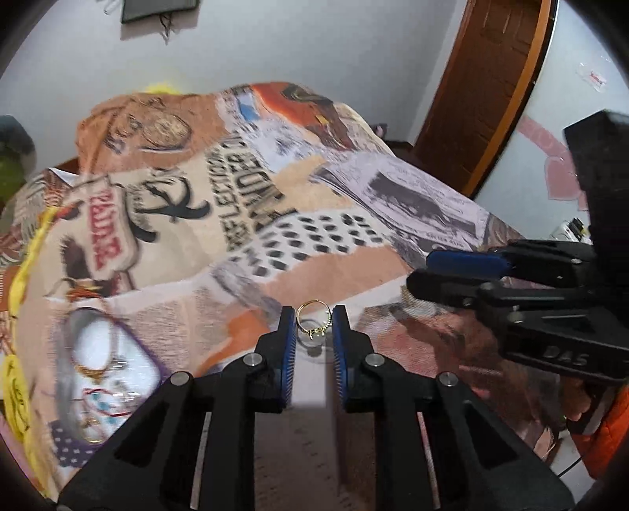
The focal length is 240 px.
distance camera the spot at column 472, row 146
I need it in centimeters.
roughly 141.7cm
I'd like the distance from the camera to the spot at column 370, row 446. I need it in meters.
roughly 0.088m
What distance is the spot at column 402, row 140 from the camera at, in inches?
roughly 79.6in
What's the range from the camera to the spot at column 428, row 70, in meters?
roughly 1.424m
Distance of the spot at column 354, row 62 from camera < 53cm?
no
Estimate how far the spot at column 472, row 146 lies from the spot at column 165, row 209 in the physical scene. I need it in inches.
roughly 77.5in
